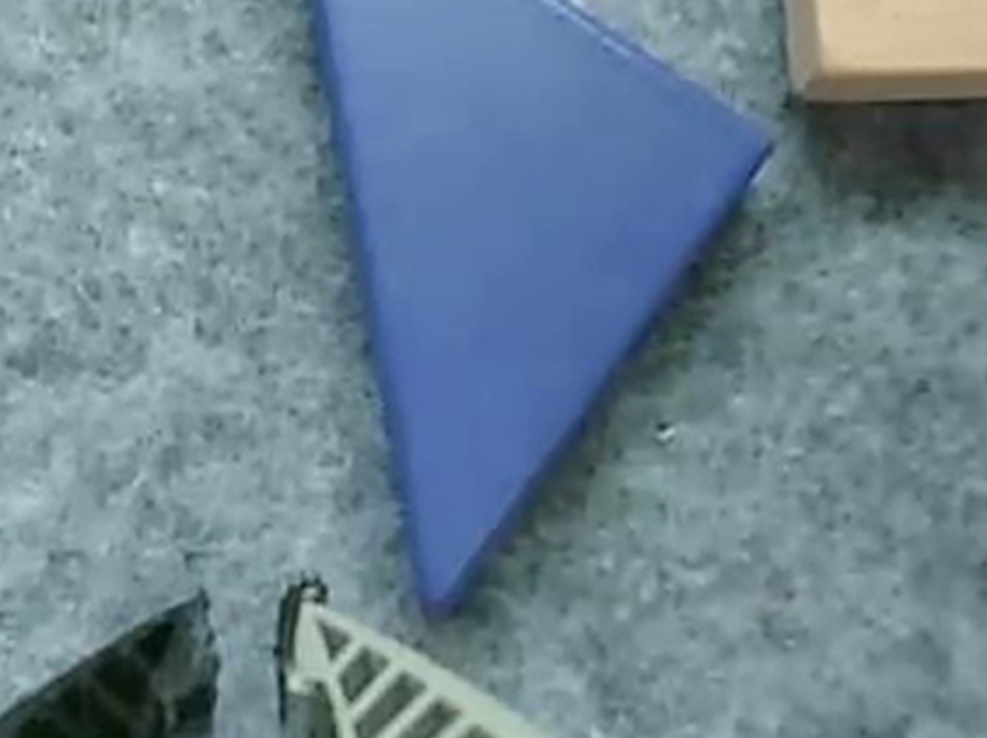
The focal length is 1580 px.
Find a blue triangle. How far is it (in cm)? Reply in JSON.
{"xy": [547, 180], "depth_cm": 12.6}
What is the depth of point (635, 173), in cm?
12.5
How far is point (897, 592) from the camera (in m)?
0.131
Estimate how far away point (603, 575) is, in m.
0.133
